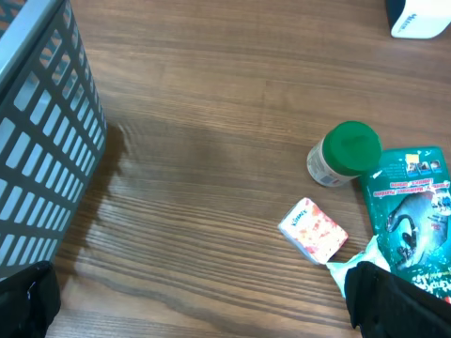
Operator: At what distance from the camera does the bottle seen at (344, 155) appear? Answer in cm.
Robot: Looks like 36.7 cm.
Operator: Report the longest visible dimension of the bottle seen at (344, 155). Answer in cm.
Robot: 9.8 cm end to end.
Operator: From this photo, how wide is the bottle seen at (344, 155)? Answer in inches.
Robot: Maybe 2.6 in.
